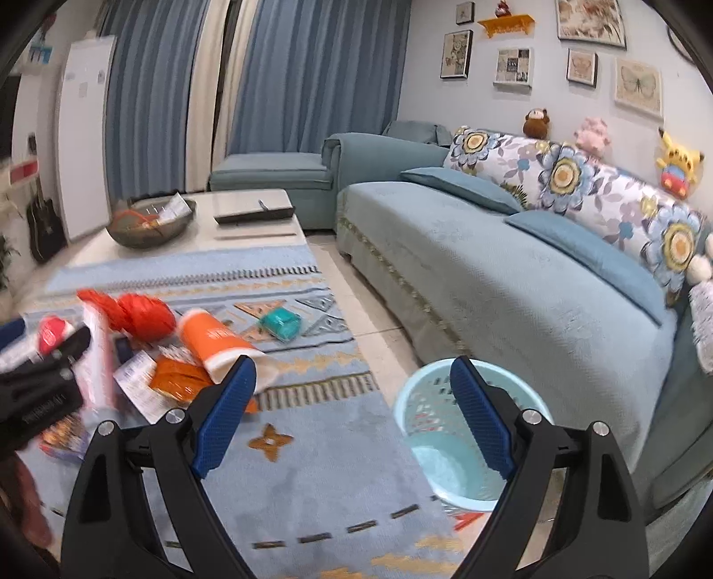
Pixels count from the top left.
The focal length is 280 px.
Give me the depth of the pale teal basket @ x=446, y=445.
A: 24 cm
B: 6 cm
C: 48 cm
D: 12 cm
C
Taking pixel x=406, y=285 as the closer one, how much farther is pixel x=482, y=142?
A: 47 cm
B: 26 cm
B
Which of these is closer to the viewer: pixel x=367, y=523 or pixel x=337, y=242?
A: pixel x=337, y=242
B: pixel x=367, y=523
B
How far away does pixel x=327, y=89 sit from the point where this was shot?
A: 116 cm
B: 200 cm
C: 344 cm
B
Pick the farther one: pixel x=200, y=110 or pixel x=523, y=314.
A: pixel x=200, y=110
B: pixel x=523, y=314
A
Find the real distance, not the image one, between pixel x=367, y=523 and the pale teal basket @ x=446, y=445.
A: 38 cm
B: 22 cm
A
